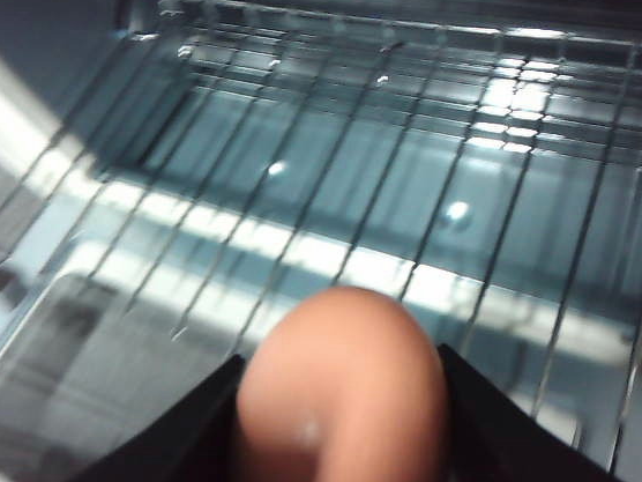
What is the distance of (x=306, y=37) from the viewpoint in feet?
0.99

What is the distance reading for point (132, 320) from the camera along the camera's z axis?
0.28m

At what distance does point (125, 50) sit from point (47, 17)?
0.05m

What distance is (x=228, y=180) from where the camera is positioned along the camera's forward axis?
0.955 feet

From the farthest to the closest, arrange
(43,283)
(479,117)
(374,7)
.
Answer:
1. (374,7)
2. (43,283)
3. (479,117)

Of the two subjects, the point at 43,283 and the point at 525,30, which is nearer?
the point at 525,30

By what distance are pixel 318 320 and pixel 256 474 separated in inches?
1.13

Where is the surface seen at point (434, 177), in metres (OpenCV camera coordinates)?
(0.057, -0.032, 0.260)

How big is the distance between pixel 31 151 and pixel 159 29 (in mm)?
100

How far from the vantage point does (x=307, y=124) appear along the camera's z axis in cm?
29.7

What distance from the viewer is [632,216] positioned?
228 mm

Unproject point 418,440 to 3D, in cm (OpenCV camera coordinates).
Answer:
(1.6, 3.4, 8.8)

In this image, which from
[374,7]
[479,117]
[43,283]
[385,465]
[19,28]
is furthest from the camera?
[374,7]

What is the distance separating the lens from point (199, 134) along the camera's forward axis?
0.31 m

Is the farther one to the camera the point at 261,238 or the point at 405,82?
the point at 405,82

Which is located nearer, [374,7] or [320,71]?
[320,71]

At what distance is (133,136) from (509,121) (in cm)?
20.5

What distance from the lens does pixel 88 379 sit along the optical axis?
0.888 feet

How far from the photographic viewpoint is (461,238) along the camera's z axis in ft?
0.79

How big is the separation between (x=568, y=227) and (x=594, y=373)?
72mm

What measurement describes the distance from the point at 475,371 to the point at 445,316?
103 mm

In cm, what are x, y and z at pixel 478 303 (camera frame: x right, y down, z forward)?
(5.8, 2.3, 19.0)

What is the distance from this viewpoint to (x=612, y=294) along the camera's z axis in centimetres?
21.4
